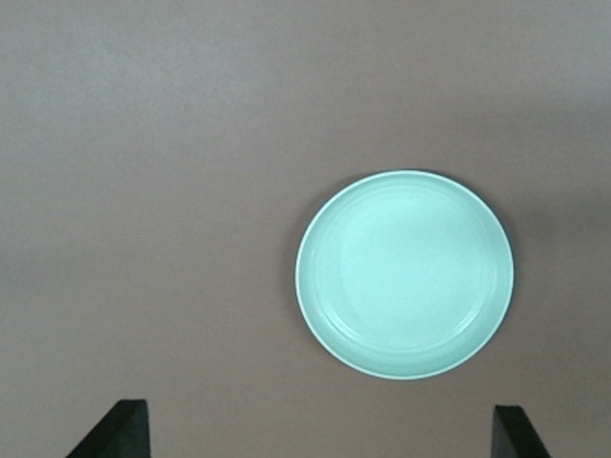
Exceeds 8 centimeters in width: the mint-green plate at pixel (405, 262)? Yes.
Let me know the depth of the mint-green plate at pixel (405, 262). 56 centimeters.
